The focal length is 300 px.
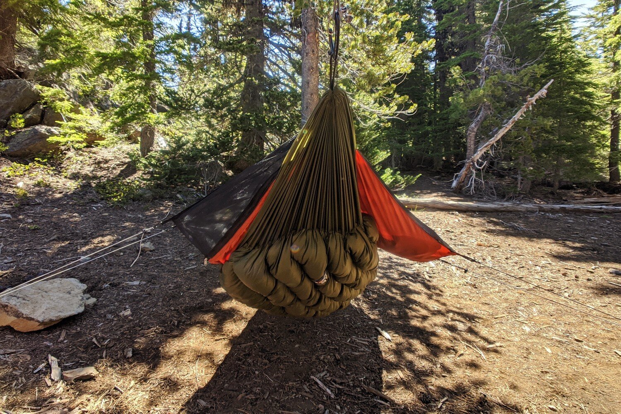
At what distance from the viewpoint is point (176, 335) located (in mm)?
2197

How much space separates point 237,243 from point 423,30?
12631mm

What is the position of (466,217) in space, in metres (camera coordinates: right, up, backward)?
(3.13, -0.21, -6.04)

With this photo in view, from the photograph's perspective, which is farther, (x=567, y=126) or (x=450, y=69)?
(x=450, y=69)

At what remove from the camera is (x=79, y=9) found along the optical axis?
4.57 meters

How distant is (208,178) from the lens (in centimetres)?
565

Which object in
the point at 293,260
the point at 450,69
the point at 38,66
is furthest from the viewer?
the point at 450,69

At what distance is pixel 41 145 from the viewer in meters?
5.39

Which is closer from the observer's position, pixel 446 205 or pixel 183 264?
pixel 183 264

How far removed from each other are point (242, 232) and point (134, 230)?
2.77 m

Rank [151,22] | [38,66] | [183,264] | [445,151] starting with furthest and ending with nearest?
[445,151] → [38,66] → [151,22] → [183,264]

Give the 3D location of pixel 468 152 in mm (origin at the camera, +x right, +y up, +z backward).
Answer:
(4217, 1446, -8039)

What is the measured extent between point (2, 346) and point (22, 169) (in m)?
4.31

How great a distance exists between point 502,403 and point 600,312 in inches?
73.8

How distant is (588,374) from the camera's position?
209cm

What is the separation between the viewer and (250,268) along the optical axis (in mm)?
1742

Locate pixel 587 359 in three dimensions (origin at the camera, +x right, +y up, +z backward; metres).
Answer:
(2.06, -1.14, -2.23)

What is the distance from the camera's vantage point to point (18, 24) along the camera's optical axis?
5.25 m

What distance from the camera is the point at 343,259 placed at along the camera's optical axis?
1872mm

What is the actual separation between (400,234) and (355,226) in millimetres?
536

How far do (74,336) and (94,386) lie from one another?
1.82 ft

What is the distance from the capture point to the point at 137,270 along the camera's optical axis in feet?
10.0

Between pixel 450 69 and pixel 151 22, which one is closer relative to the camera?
pixel 151 22
